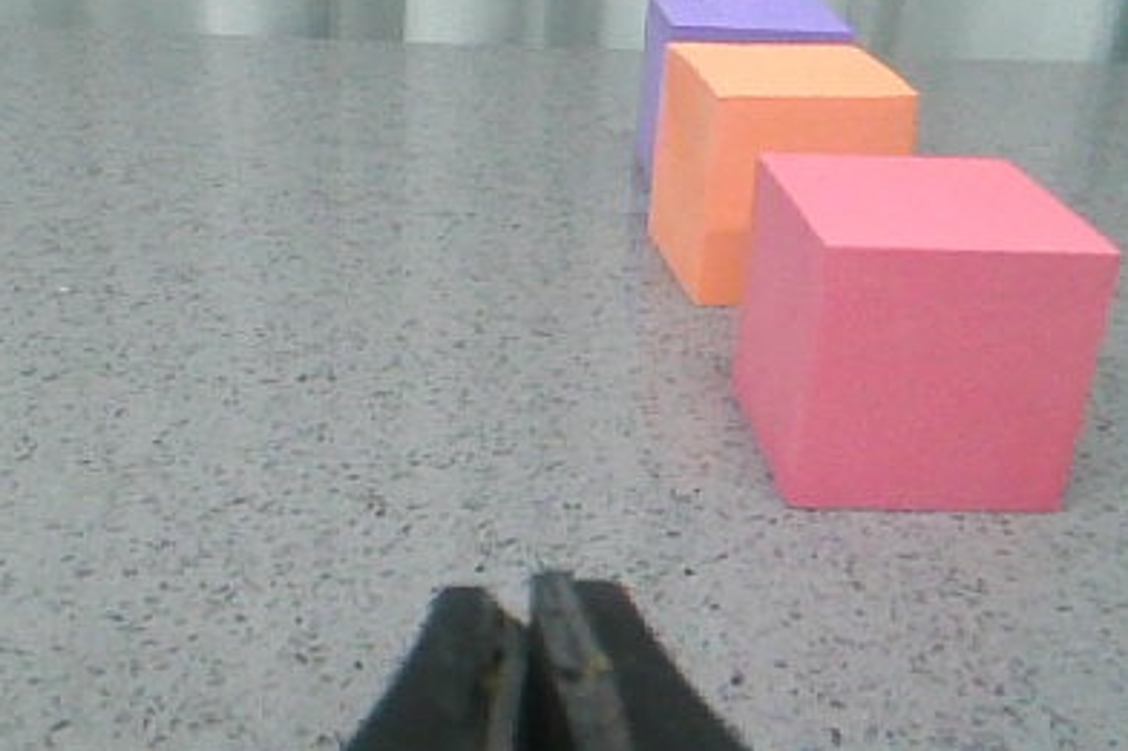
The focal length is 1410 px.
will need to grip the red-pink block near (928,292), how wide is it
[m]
0.080 m
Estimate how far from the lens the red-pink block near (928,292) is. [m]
0.283 m
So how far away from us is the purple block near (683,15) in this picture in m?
0.482 m
